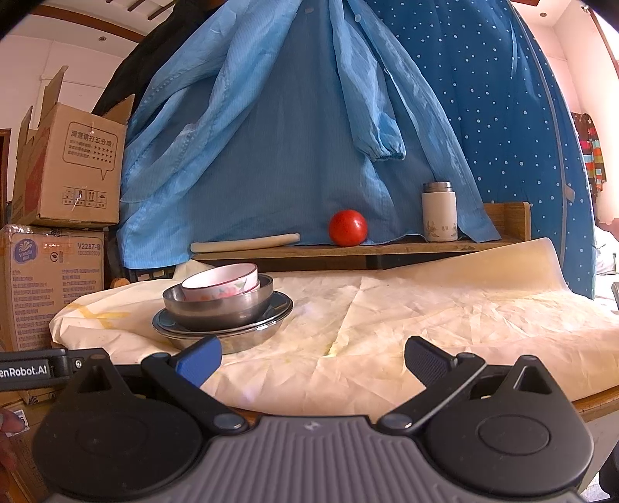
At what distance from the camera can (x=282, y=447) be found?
0.047 metres

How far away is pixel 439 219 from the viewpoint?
17.27 inches

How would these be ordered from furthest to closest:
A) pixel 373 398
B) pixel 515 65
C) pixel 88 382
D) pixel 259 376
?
pixel 515 65, pixel 259 376, pixel 373 398, pixel 88 382

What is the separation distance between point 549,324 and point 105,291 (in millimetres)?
656

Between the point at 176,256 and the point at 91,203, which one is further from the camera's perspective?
the point at 176,256

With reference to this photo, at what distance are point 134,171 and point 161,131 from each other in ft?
0.301

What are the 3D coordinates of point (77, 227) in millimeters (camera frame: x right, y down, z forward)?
(-419, -72, 372)

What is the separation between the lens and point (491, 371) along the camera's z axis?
0.075 m

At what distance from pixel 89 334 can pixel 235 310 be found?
0.659 ft

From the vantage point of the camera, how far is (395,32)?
1.270 feet

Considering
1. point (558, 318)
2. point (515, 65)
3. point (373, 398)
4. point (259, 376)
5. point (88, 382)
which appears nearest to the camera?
point (88, 382)

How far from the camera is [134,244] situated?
0.478 m

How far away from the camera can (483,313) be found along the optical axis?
319 millimetres

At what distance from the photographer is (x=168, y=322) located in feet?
0.916

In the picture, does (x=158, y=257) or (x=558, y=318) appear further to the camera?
(x=158, y=257)

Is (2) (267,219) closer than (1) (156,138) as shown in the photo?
No

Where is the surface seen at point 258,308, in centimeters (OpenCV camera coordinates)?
(-6.0, 4.1, 29.3)

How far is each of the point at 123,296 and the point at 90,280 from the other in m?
0.082

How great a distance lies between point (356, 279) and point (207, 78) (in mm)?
477

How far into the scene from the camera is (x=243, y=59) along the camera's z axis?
39.0 cm

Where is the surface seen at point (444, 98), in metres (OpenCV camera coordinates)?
(0.231, -0.306, 0.415)

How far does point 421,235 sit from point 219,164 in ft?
1.400

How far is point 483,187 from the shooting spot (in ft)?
1.467
